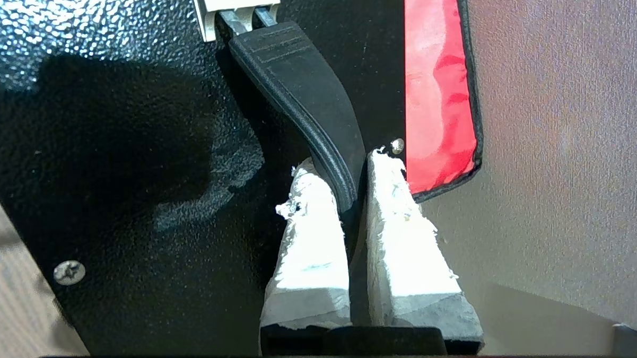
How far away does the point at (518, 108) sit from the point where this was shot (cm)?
Looks like 32.2 centimetres.
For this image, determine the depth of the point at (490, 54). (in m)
Close to 0.327 metres.
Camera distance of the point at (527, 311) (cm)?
38.5 centimetres from the camera.
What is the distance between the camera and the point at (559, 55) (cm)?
28.1 centimetres.
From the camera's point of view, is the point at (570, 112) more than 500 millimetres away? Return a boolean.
False
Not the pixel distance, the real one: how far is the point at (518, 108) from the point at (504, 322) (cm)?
Somewhere around 26.5 centimetres.
